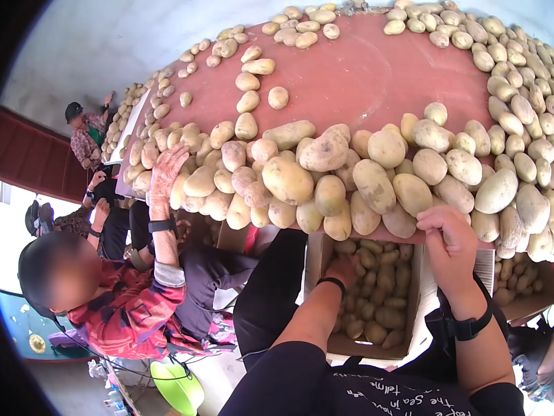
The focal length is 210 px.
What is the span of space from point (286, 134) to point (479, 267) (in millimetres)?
627

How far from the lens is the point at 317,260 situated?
1.859 feet

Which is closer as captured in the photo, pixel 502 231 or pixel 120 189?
pixel 502 231

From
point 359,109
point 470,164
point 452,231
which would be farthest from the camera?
point 359,109

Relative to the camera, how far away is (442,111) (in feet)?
0.905

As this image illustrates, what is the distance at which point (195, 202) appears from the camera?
468mm

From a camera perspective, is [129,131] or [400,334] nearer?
[400,334]

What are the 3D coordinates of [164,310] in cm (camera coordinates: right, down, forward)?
(-28.4, 24.5, 42.4)

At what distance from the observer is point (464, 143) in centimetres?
23.9

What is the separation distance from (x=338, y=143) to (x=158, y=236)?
0.428 meters

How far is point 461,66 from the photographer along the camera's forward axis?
29.4 centimetres

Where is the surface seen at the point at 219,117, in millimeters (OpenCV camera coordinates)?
(-181, -270, 592)

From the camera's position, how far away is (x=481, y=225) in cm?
23.2

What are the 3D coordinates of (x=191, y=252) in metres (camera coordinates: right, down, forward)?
(-0.217, 0.111, 0.496)

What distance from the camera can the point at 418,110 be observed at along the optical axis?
34.0 cm

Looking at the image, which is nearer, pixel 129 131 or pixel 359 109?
pixel 359 109

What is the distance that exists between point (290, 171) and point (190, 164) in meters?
0.328

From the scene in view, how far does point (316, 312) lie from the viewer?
12.90 inches

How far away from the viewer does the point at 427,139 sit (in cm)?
26.1

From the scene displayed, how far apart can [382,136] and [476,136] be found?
7.94 inches

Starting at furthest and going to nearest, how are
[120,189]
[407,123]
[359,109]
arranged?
[120,189], [359,109], [407,123]

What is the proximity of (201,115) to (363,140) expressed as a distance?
0.538 m

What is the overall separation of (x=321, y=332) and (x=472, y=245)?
260 mm
